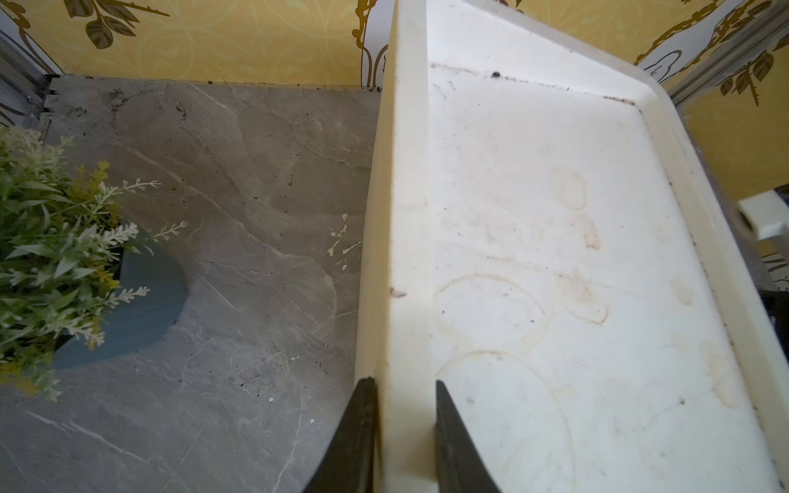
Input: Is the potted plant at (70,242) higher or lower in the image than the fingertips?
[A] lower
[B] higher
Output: [B] higher
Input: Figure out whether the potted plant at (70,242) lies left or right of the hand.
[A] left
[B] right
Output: [A] left
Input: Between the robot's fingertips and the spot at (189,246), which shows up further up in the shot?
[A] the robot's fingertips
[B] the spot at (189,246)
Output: [B] the spot at (189,246)
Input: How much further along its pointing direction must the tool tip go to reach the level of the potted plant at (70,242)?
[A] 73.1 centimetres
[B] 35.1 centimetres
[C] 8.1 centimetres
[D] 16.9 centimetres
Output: [C] 8.1 centimetres
